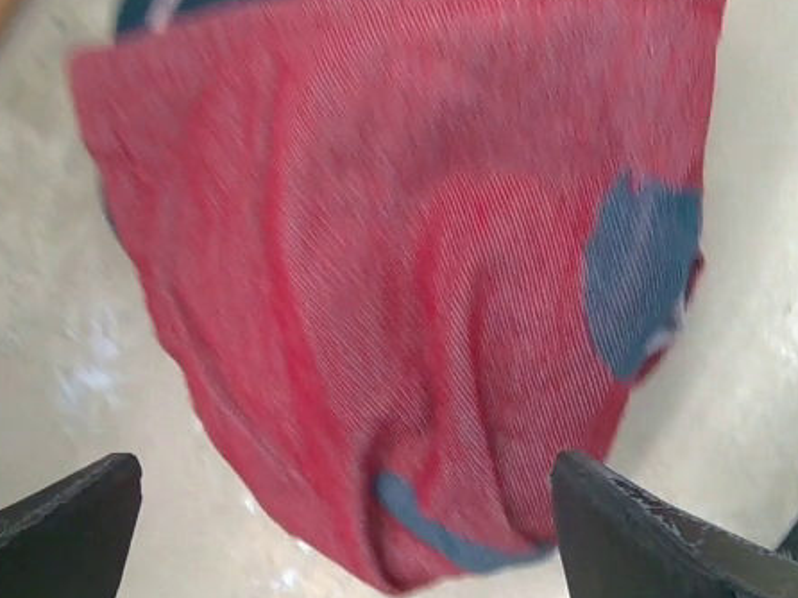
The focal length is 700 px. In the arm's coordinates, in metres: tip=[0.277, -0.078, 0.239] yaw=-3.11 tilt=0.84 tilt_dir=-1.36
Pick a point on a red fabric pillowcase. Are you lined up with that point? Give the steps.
Red fabric pillowcase: pixel (410, 274)
Spot straight below the gripper: (416, 415)
Error right in the picture ≈ -0.001 m
Error up in the picture ≈ 0.052 m
Picture right, in the arm's axes = (cos(yaw), sin(yaw)) = (cos(-3.11), sin(-3.11)) = (-1.000, -0.032)
Picture up, in the arm's axes = (-sin(yaw), cos(yaw)) = (0.032, -1.000)
Move = error right × picture right + error up × picture up = -0.001 × (-1.000, -0.032) + 0.052 × (0.032, -1.000) = (0.003, -0.052) m
Target = tip + move = (0.277, -0.078) + (0.003, -0.052) = (0.280, -0.130) m
Length of the move = √(0.003² + (-0.052)²) = 0.052 m
Lined up (within 0.02 m)? 0.052 ≥ 0.02, so no
